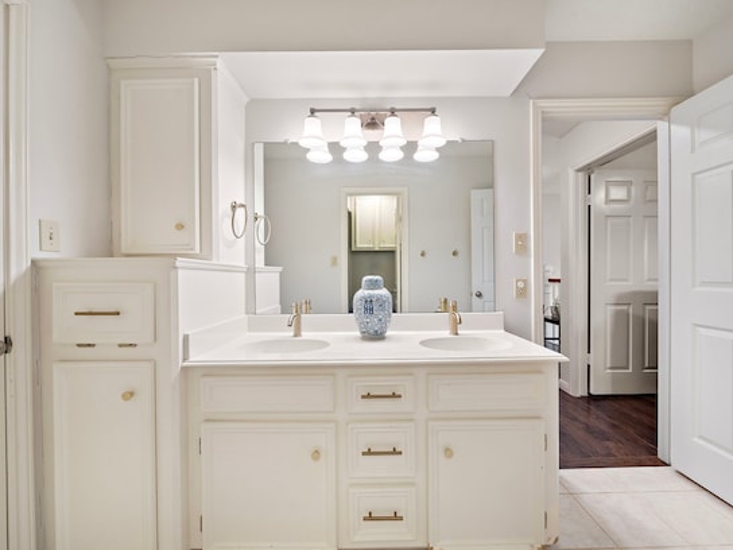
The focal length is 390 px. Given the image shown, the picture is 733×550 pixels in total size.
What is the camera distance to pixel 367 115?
2.00 meters

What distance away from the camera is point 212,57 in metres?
1.70

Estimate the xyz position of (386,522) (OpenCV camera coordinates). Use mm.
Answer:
(73, 898, 1417)

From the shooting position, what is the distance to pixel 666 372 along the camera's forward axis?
6.96ft

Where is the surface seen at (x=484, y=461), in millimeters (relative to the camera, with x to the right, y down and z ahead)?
(428, 675, 1405)

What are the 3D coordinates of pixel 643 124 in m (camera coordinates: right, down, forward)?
(1.74, -0.95, 2.44)

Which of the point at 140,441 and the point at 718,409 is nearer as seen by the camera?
the point at 140,441

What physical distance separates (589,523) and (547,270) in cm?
460

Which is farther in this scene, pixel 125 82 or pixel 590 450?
pixel 590 450

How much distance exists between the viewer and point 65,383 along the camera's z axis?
1377mm

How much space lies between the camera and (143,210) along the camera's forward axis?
67.6 inches

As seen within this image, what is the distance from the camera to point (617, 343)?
331 centimetres

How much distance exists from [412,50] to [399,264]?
97cm

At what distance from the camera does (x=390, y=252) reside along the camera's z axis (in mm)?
2040

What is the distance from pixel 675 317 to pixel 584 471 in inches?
38.0

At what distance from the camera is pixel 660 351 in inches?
85.7

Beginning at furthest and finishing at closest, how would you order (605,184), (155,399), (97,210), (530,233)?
(605,184) > (530,233) > (97,210) > (155,399)

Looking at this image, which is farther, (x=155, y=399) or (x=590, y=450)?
(x=590, y=450)

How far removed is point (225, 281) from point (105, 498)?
89 cm

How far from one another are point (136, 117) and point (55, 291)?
2.65 feet

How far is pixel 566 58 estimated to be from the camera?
80.5 inches

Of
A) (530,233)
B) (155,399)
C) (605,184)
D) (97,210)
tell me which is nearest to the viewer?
(155,399)

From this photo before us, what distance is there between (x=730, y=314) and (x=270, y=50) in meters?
2.33
